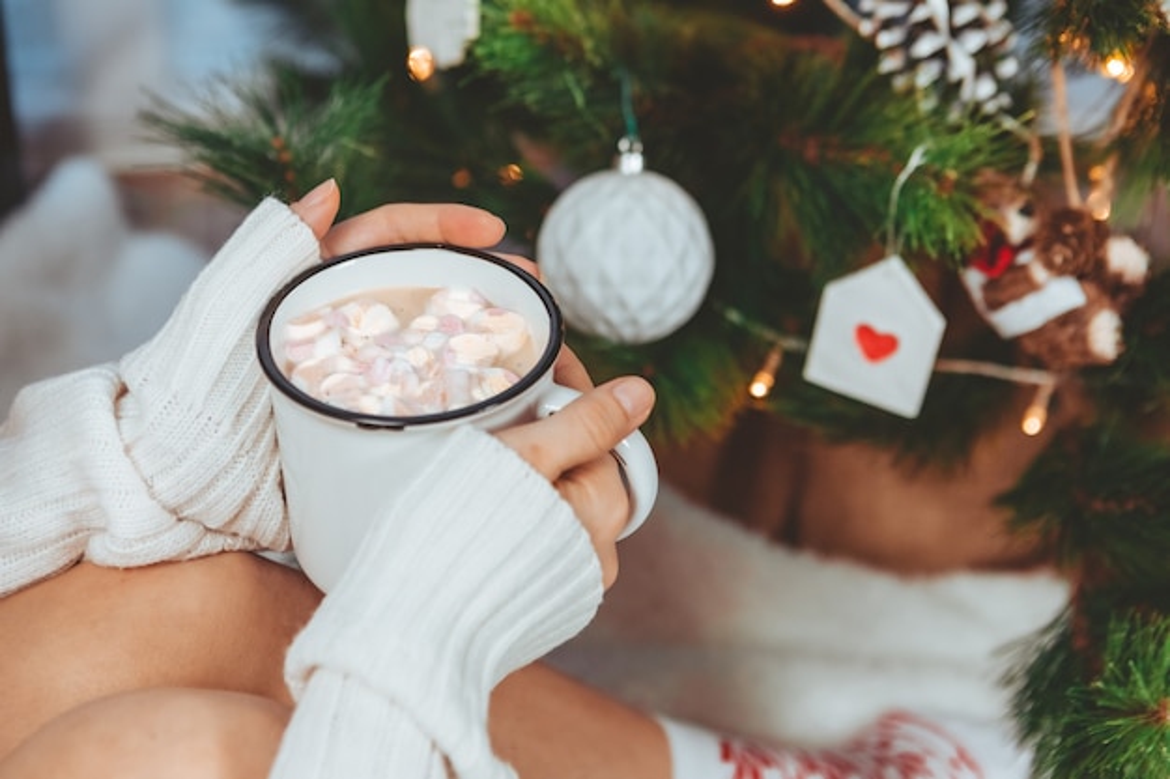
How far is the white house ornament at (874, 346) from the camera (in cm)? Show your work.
Edges: (898, 255), (852, 398)
Actual size ≈ 10.5 cm
Size in pixels = √((898 − 852)² + (398 − 255)²) = 150 px
Focal length ≈ 1180 px
Depth = focal length × actual size / size in pixels = 1180 × 10.5 / 150 = 82.6 cm
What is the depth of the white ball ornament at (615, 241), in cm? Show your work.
Edges: (564, 190), (687, 321)
Actual size ≈ 11.9 cm
Size in pixels = √((687 − 564)² + (321 − 190)²) = 180 px
Depth = focal length × actual size / size in pixels = 1180 × 11.9 / 180 = 78.0 cm
